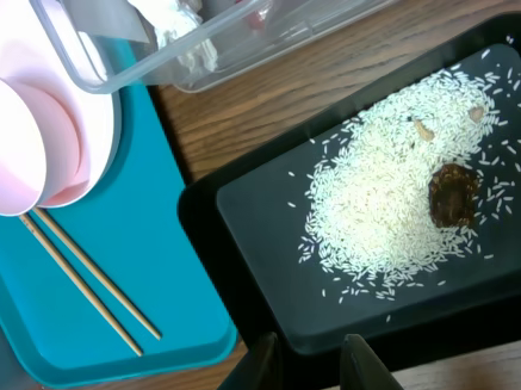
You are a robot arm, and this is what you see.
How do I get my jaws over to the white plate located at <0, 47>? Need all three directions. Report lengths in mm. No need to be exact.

Estimate: 282 mm left, 64 mm up and 305 mm forward.

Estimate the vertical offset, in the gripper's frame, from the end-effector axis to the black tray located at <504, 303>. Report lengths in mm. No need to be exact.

The up/down move of the end effector in its own frame that lines it up with the black tray located at <504, 303> is 103 mm down.

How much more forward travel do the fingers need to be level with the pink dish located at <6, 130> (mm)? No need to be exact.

290 mm.

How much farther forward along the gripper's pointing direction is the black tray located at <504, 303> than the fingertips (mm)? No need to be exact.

154 mm.

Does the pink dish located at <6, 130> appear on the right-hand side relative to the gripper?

no

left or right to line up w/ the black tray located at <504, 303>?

For the black tray located at <504, 303>, it's right.

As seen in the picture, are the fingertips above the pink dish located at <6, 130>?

No.

